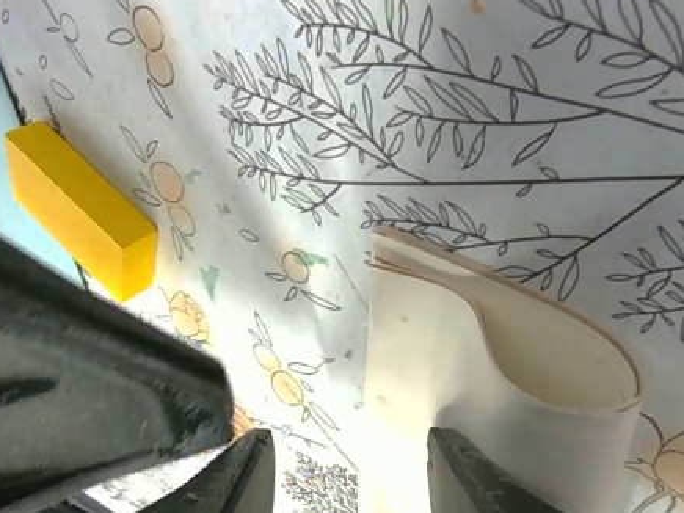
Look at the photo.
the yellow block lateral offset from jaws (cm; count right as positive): -6.9
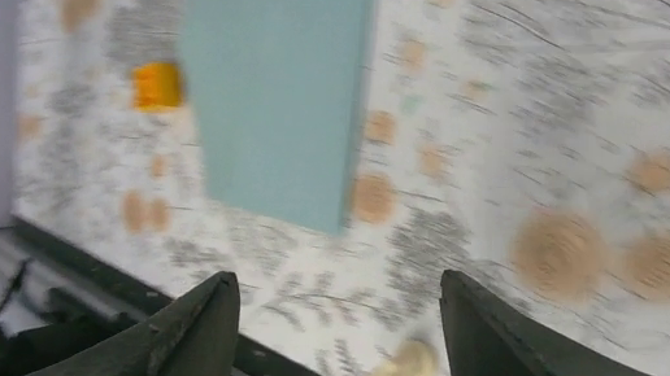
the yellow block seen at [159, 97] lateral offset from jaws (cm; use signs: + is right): -13.3
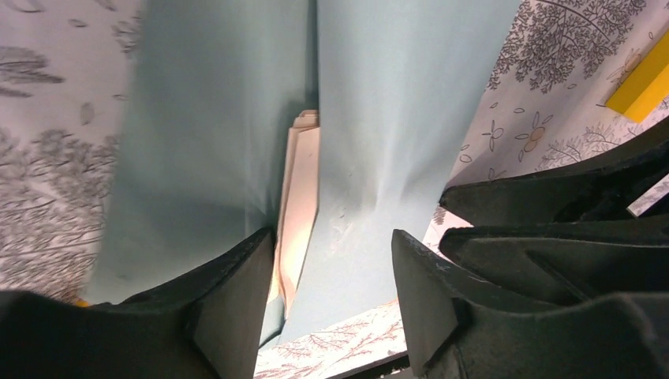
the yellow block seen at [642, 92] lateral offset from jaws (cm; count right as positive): 16.9
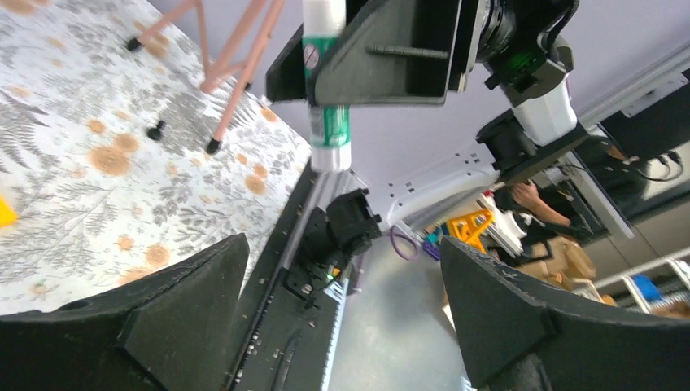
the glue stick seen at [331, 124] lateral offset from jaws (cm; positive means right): -0.5
